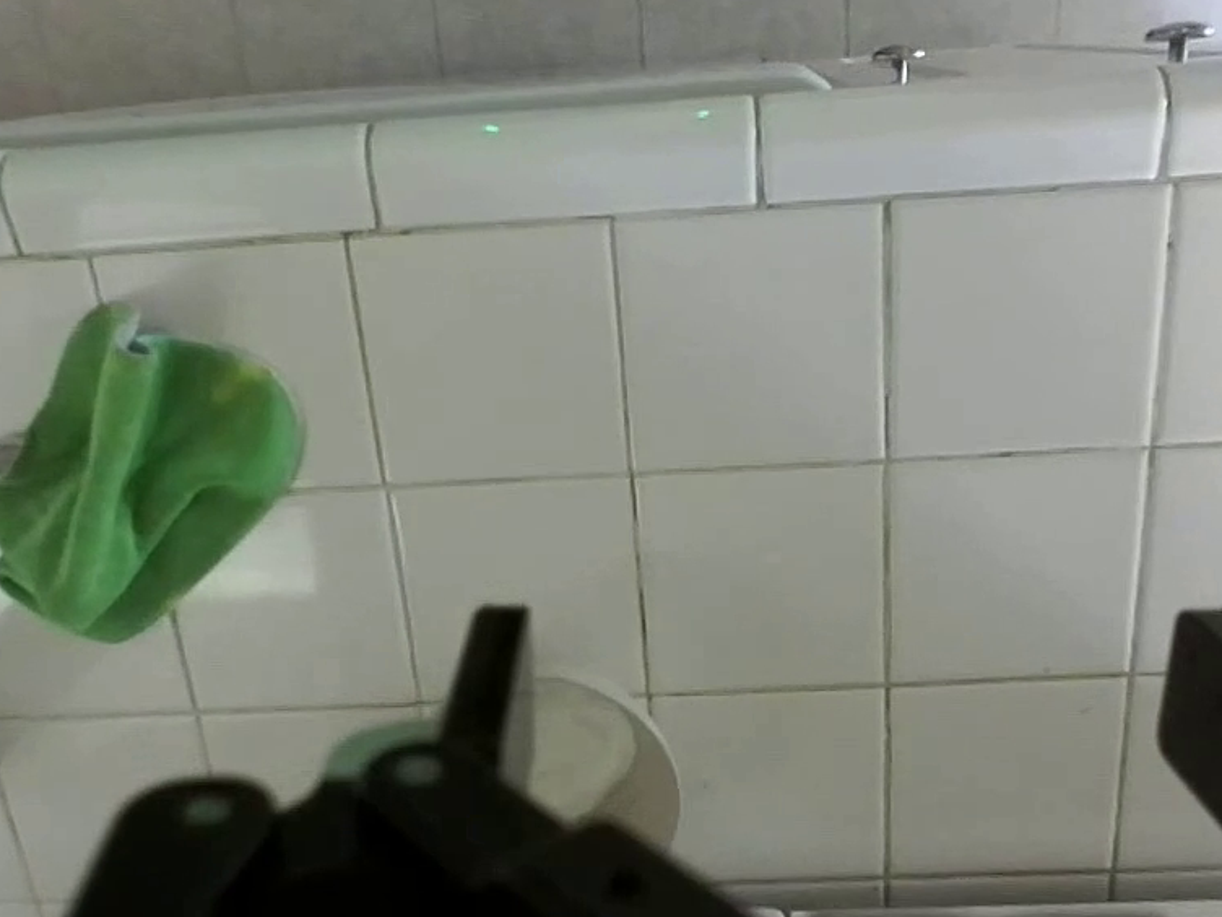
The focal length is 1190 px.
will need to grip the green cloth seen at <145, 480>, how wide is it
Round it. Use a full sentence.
The true width of the green cloth seen at <145, 480> is 10 centimetres.
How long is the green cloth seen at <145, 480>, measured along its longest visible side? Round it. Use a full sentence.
The estimated length of the green cloth seen at <145, 480> is 15 centimetres.
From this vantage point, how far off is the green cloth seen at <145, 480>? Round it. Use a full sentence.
Looking through the camera, the green cloth seen at <145, 480> is about 53 centimetres away.
